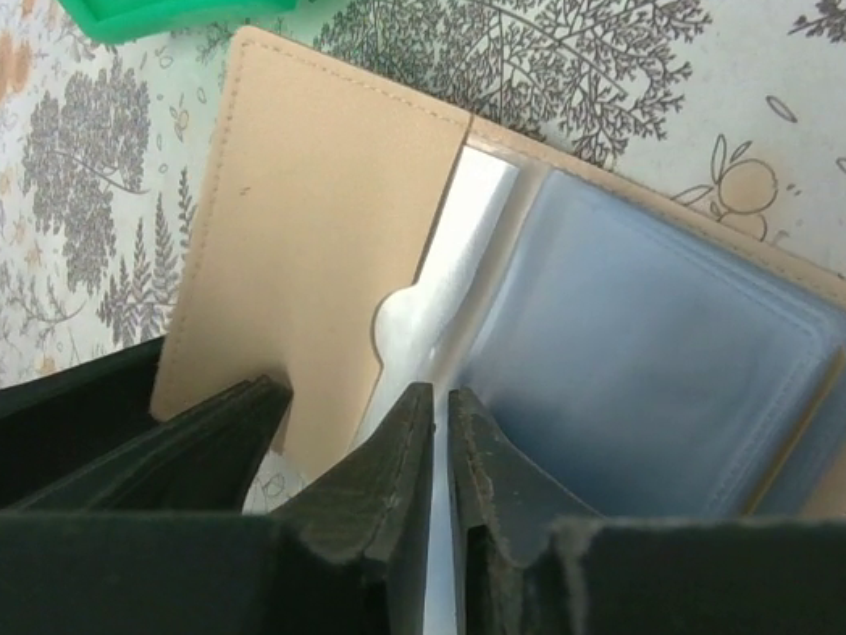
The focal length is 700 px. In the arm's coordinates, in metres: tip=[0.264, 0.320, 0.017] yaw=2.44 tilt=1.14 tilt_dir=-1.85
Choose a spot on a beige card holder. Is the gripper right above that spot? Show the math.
Beige card holder: pixel (335, 151)
Going straight down, the gripper lands at: (450, 402)
Offset right in the image: about -0.019 m
Offset up in the image: about 0.056 m
Image right, in the arm's axes = (cos(yaw), sin(yaw)) = (cos(2.44), sin(2.44)) = (-0.764, 0.645)
Image up, in the arm's axes = (-sin(yaw), cos(yaw)) = (-0.645, -0.764)
Move = offset right * image right + offset up * image up = -0.019 * (-0.764, 0.645) + 0.056 * (-0.645, -0.764) = (-0.022, -0.055) m
Goal = tip + move = (0.264, 0.320) + (-0.022, -0.055) = (0.242, 0.265) m
Distance to move = sqrt((-0.022)^2 + (-0.055)^2) = 0.059 m
Lined up (within 0.02 m)? 0.059 >= 0.02, so no
